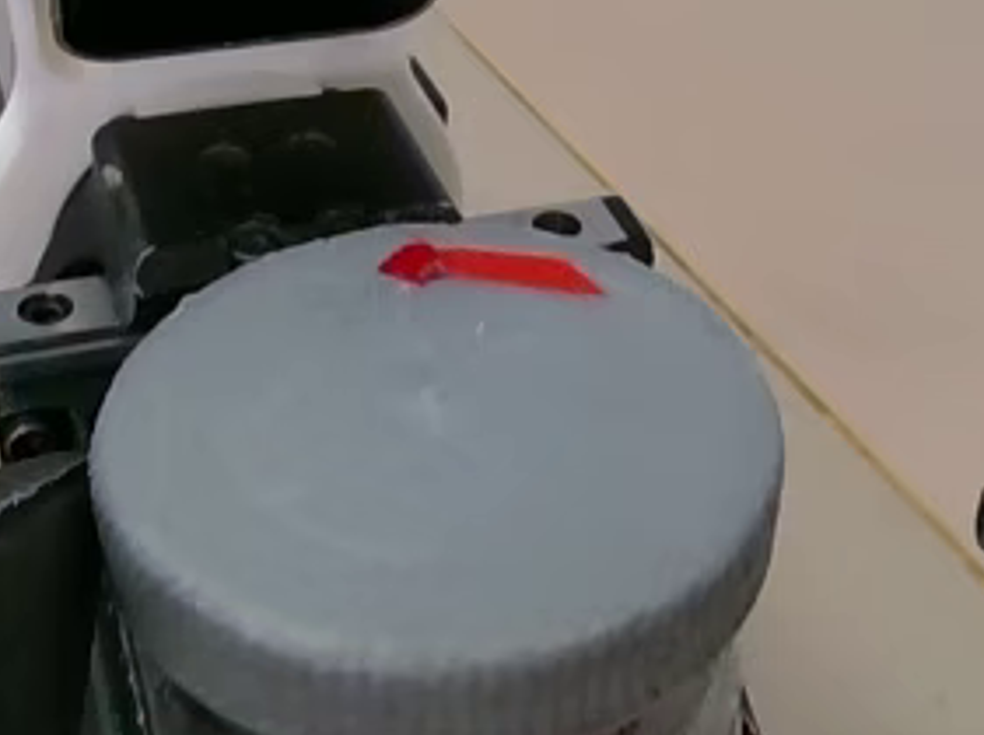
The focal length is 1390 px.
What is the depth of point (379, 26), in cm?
15.1
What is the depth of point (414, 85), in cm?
16.6
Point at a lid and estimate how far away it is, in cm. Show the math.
Position in the image: (442, 498)
Edge pixels: (92, 457), (767, 535)
Size in pixels = √((767 − 92)² + (535 − 457)²) = 679 px
True size ≈ 4.5 cm
Depth = focal length × true size / size in pixels = 1390 × 4.5 / 679 = 9.2 cm
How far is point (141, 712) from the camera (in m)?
0.099
